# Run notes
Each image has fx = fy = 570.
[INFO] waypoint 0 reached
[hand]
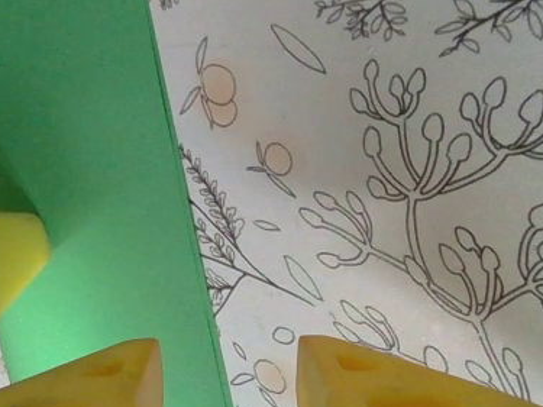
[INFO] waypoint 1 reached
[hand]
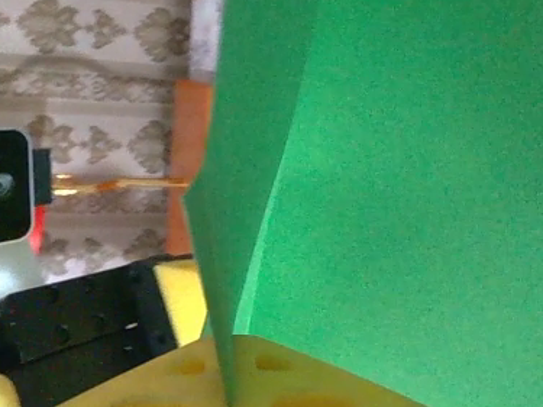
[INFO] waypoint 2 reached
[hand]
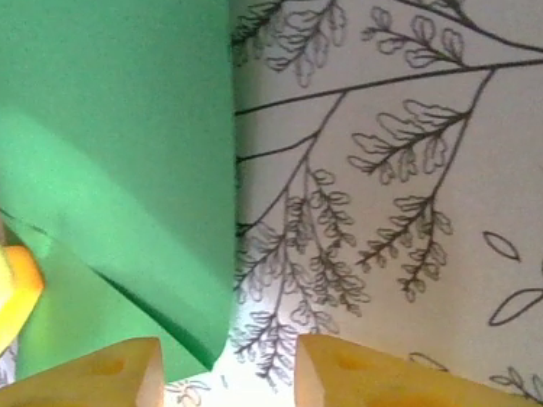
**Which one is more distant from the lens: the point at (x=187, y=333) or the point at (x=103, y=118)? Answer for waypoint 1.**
the point at (x=103, y=118)

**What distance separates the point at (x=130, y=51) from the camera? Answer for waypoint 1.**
27 in

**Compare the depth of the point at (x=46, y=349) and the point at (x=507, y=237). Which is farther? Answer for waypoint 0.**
the point at (x=46, y=349)

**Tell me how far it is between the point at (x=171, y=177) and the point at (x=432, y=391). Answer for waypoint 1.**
21 in

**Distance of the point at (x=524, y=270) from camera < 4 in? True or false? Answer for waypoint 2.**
true

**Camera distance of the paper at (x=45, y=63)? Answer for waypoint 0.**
6 in

